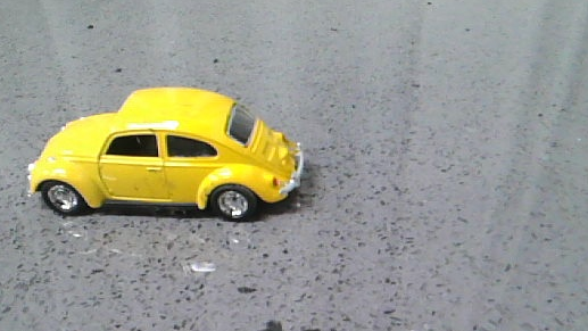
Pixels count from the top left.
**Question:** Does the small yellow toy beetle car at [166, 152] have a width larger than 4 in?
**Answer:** nope

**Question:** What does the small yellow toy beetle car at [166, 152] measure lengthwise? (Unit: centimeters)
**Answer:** Somewhere around 10.6 cm.

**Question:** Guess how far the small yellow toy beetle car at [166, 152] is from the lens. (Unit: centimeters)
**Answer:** Somewhere near 21.1 cm.

